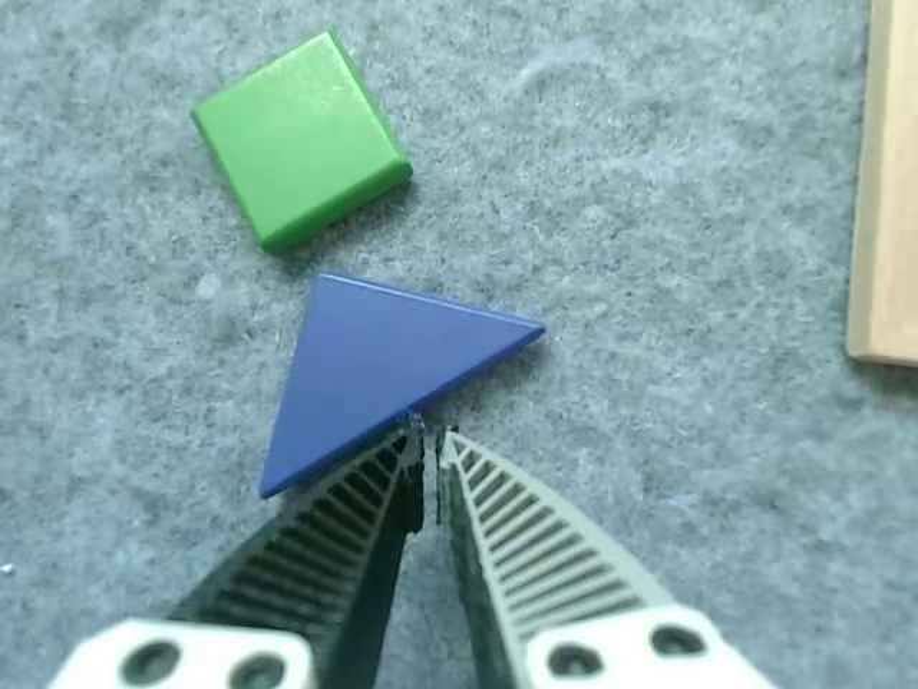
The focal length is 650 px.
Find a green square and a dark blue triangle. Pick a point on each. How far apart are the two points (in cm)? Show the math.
Green square: at (300, 135), depth ~ 13.4 cm
Dark blue triangle: at (380, 366), depth ~ 12.7 cm
Gap in the image plane ~ 5.1 cm
Depth gap = 13.4 - 12.7 = 0.7 cm
Straight-line distance = sqrt(gap in the image plane**2 + depth gap**2) = sqrt(5.1**2 + 0.7**2) = 5.1 cm
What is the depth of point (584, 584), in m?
0.084
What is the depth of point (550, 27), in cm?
14.1
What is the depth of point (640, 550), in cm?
12.8
